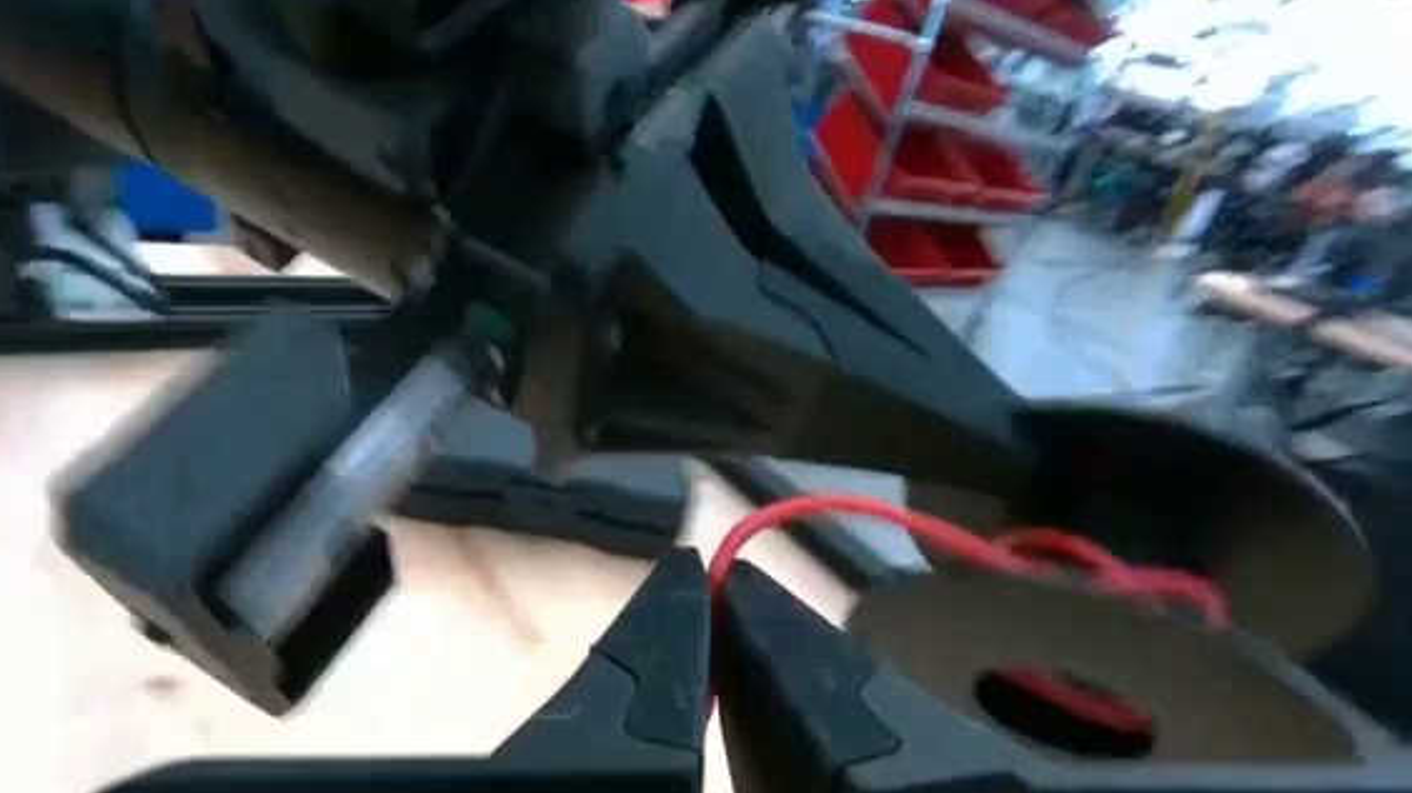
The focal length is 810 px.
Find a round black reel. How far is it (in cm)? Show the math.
Location: (1172, 494)
Edge pixels: (1136, 563), (1191, 423)
Apparent span = sqrt((1191 - 1136)**2 + (563 - 423)**2) = 150 px
Actual span ~ 2.5 cm
Distance from the camera = focal length * actual span / apparent span = 810 * 2.5 / 150 = 13.5 cm
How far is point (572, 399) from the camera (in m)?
0.13
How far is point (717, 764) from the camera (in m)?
0.32
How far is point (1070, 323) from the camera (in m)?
3.98
